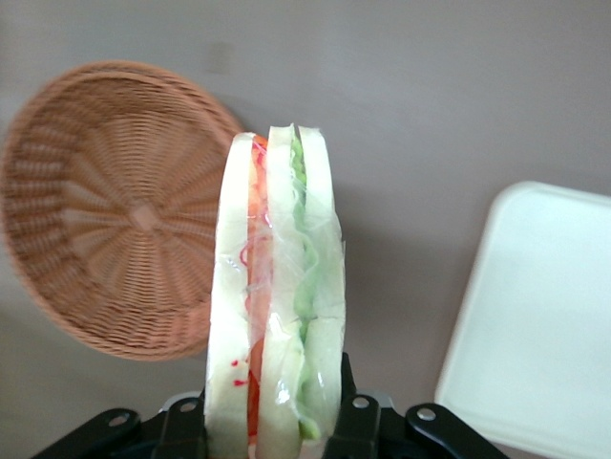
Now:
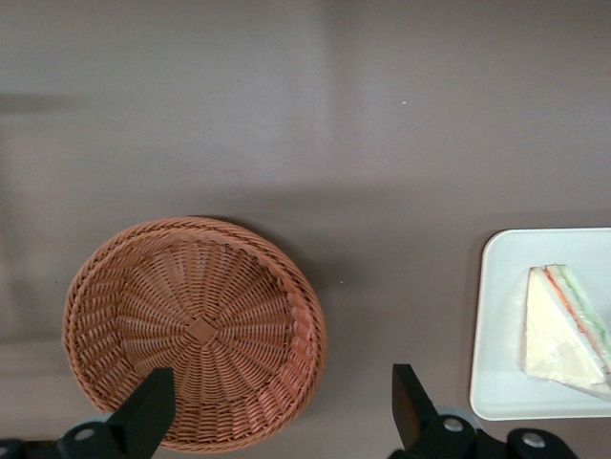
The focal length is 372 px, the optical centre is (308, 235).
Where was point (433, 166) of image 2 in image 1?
[457, 84]
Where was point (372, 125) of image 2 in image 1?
[393, 16]
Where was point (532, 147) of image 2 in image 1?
[594, 84]
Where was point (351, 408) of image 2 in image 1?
hidden
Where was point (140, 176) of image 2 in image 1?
[124, 27]
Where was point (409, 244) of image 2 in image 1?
[405, 175]
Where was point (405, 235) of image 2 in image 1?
[402, 163]
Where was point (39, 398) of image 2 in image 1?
out of view
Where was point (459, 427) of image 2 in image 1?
on the gripper
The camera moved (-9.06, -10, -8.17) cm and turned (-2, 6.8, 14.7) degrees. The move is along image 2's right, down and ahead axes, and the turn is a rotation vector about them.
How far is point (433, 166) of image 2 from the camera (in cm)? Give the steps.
In image 1: (457, 84)
Lens distortion: small
With the camera's turn undone = (457, 84) rotated by (2, -6.8, -14.7) degrees = (367, 47)
Disparity in y = 47 - 166 = -119 px
Pixels from centre = 47 - 235 = -188 px
Depth = (focal length * move down - pixels from centre * move ahead) / disparity = (372 * (-10) - (-188) * (-8.17)) / (-119) = (-3720 - 1535.96) / (-119) = -5255.96 / (-119) = 44.2 cm
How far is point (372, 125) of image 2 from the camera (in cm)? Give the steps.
In image 1: (393, 16)
Lens distortion: small
With the camera's turn undone = (393, 16) rotated by (2, -6.8, -14.7) degrees = (289, -8)
Disparity in y = -8 - 125 = -133 px
Pixels from centre = -8 - 235 = -243 px
Depth = (focal length * move down - pixels from centre * move ahead) / disparity = (372 * (-10) - (-243) * (-8.17)) / (-133) = (-3720 - 1985.31) / (-133) = -5705.31 / (-133) = 42.9 cm
